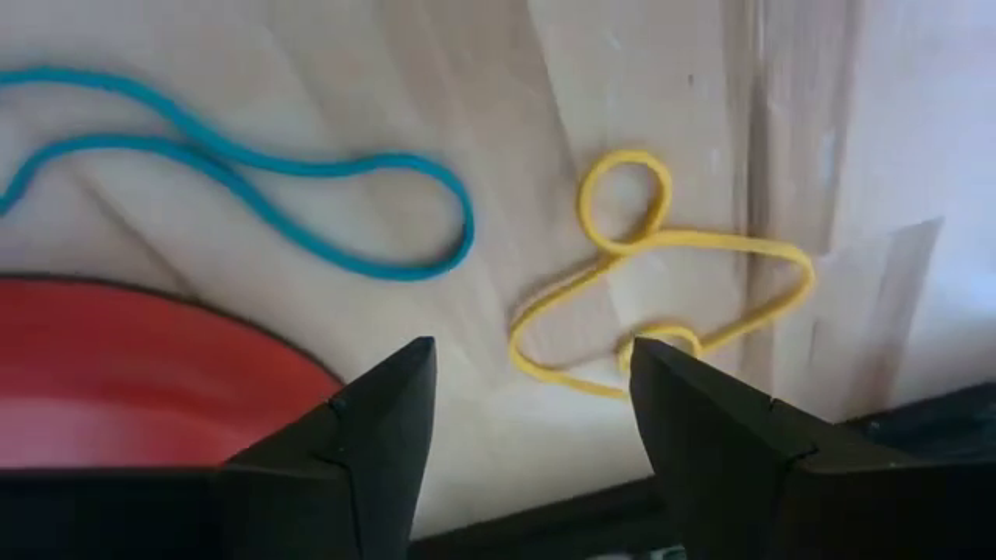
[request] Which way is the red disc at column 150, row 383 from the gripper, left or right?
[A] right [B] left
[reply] B
